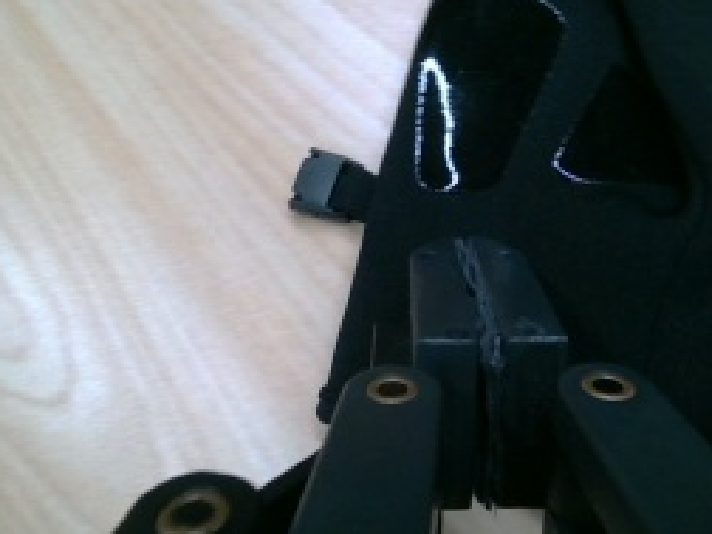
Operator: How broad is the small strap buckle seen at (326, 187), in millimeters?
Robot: About 13 mm across.
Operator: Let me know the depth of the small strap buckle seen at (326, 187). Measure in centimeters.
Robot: Roughly 12.5 cm.
